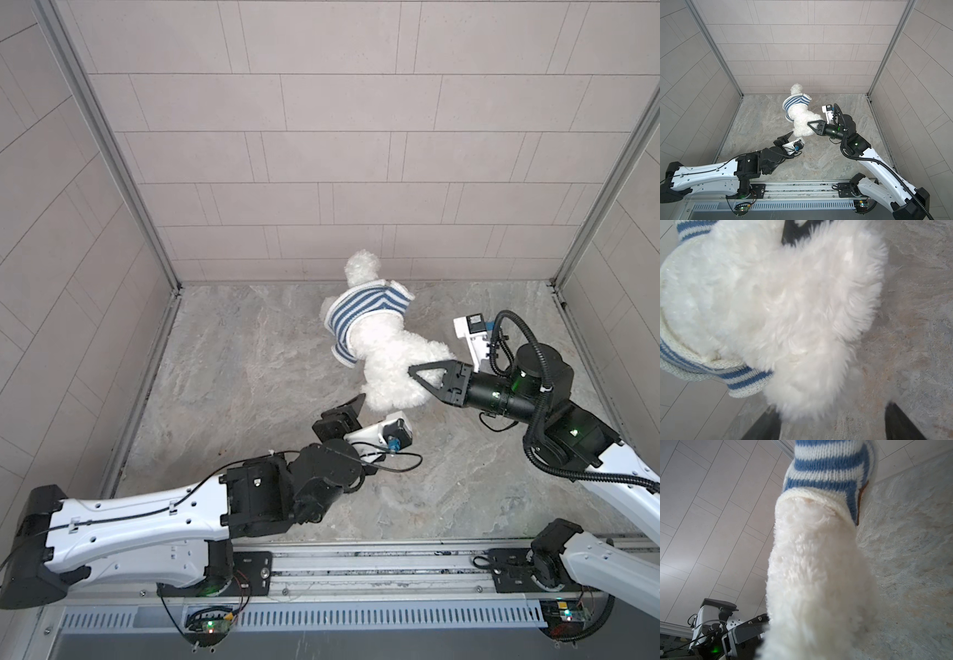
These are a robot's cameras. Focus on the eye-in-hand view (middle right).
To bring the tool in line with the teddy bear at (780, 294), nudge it left.
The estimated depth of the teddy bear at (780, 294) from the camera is 9 centimetres.
